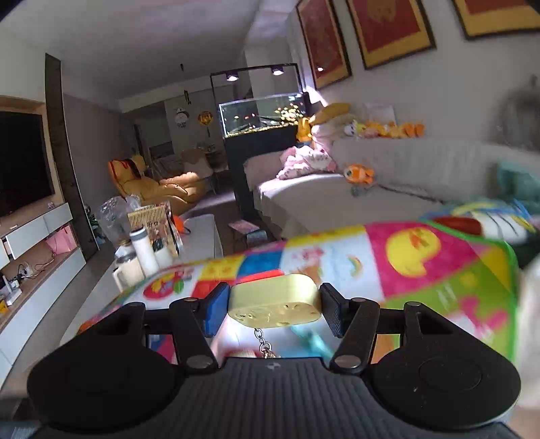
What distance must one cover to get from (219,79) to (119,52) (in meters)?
1.811

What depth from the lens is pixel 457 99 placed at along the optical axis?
87.3cm

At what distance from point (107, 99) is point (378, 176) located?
4.837m

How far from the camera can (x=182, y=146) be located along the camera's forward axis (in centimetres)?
528.6

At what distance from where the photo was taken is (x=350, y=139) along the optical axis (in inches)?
65.03

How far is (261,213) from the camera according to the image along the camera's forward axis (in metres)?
2.003

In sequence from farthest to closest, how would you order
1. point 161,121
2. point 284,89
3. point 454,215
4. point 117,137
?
point 161,121 → point 117,137 → point 284,89 → point 454,215

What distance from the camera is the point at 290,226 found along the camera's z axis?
4.189 ft

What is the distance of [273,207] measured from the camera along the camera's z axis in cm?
159.7

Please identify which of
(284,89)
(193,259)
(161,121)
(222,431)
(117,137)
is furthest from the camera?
(161,121)

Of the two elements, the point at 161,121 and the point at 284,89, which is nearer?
the point at 284,89

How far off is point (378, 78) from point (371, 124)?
0.346 metres

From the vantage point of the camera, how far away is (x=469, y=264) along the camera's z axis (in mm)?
335

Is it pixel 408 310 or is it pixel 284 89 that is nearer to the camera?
pixel 408 310

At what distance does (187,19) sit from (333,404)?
372.7 cm

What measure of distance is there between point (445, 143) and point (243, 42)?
378.6cm

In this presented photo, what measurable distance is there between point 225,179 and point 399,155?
133.77 inches

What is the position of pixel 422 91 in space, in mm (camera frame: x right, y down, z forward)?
(845, -773, 1084)

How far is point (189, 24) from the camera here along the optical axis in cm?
243.0

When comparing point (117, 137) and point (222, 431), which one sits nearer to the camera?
point (222, 431)

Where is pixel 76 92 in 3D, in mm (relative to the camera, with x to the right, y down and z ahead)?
(-3049, -2109, 2560)

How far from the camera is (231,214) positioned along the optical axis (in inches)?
112.99

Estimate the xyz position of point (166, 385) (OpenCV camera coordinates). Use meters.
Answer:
(-0.024, 0.036, 0.045)
